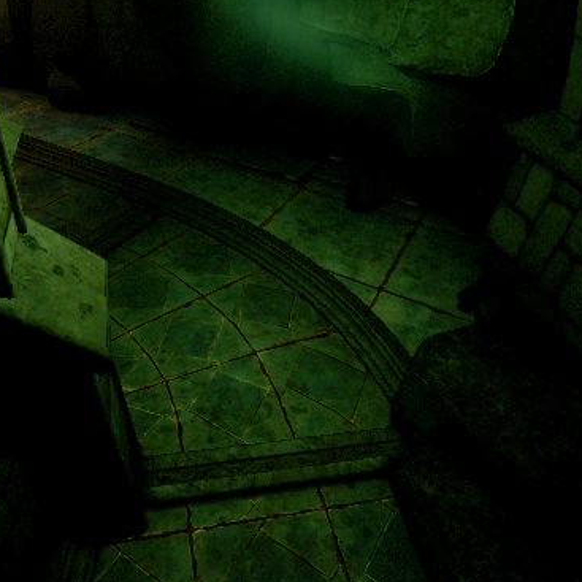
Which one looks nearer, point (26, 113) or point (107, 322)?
point (107, 322)

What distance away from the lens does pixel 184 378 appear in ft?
18.0

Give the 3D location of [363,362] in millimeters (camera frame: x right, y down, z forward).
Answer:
(847, 847, 6002)

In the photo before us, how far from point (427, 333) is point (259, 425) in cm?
238

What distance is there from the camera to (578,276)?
19.5ft

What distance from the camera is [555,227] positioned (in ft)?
20.4

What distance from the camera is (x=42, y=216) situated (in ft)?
25.3

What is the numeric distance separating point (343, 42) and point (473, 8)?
8.22 ft

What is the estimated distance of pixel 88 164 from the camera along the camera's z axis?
8721 millimetres

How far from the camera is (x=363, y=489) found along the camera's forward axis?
4705 mm

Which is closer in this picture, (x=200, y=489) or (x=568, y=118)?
(x=200, y=489)

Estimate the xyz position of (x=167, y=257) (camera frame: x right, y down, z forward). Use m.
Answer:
(-1.79, -0.47, 7.23)

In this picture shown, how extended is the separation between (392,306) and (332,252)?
1.31 meters

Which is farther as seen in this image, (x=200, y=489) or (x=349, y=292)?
(x=349, y=292)

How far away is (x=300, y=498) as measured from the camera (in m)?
4.54

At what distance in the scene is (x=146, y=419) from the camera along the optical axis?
16.4 ft

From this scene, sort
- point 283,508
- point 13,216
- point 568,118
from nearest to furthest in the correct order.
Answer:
point 13,216 < point 283,508 < point 568,118

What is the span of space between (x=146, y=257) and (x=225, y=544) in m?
4.28

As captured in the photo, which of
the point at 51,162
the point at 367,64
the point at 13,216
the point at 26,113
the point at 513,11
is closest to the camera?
the point at 13,216

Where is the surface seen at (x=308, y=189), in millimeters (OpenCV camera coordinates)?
(283, -1736, 8845)

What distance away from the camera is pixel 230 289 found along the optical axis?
269 inches

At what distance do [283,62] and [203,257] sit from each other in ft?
15.0

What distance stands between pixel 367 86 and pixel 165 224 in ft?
11.9
